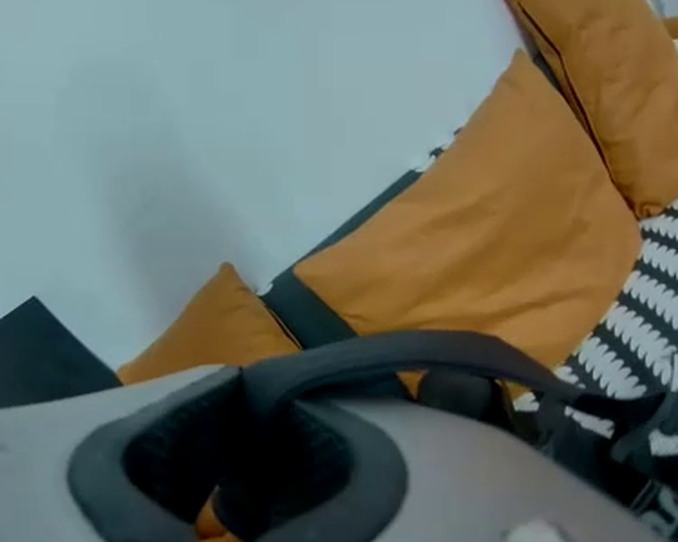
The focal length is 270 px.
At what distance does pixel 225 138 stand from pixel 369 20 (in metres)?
0.351

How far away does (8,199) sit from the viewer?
0.342 meters

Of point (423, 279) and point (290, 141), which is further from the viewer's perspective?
point (290, 141)

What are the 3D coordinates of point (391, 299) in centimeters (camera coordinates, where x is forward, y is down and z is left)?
(39.7, 3.9, -7.3)

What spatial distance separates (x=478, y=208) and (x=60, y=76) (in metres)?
0.805

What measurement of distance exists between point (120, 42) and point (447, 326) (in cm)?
75.3

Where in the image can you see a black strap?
(465, 351)

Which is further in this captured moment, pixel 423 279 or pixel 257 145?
pixel 257 145

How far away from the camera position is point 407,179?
513 millimetres

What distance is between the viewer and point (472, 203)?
35.4cm

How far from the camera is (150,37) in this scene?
30.9cm

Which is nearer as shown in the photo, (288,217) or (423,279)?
(423,279)

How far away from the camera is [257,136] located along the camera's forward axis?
17.32 inches

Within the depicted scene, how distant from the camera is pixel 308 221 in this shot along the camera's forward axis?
527mm

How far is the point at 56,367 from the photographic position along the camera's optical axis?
0.468m

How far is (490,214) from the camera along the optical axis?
353mm

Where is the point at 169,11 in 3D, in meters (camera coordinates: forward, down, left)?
(0.298, -0.481, 0.274)

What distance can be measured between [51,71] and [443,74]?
826mm
